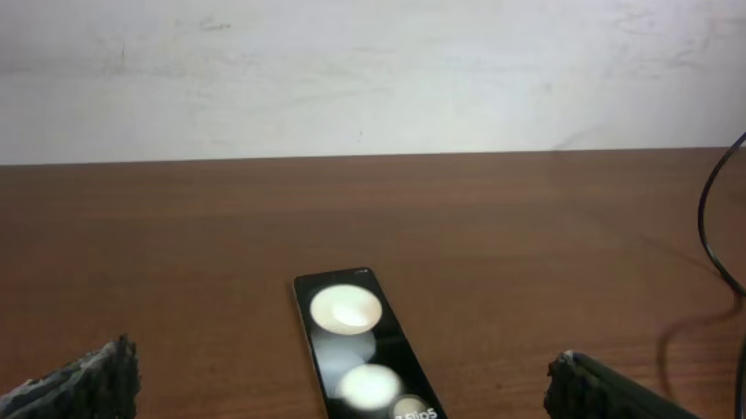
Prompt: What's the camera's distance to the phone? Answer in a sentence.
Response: The phone has a depth from the camera of 30.7 centimeters.

